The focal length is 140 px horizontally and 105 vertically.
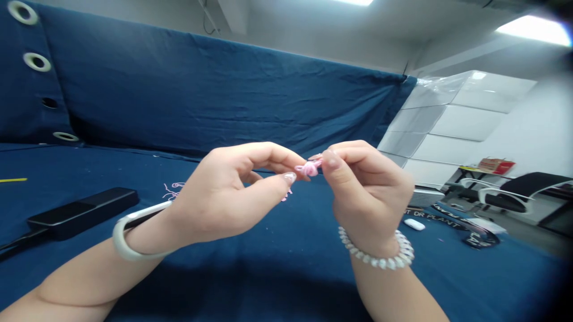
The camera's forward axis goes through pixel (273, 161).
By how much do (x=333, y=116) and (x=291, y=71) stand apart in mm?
299

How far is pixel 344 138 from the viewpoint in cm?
70.5

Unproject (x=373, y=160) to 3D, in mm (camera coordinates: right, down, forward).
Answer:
(72, -1, 102)

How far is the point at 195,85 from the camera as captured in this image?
56.4 cm

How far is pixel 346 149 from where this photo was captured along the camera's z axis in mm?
108

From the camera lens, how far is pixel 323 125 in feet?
2.206

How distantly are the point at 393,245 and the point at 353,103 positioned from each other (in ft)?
2.322

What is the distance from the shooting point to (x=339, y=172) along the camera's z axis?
0.339 ft

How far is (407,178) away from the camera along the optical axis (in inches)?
3.87

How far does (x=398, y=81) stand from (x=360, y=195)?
0.794m

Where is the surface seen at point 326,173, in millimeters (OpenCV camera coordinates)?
(40, 14, 109)

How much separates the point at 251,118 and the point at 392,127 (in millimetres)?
657

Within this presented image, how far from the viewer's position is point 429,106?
0.517 meters

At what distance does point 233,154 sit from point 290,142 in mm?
626

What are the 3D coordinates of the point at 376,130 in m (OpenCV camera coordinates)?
(0.502, -0.197, 0.697)

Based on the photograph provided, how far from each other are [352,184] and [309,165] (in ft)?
0.112

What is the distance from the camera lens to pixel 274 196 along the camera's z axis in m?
0.080

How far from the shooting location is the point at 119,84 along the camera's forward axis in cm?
59.1
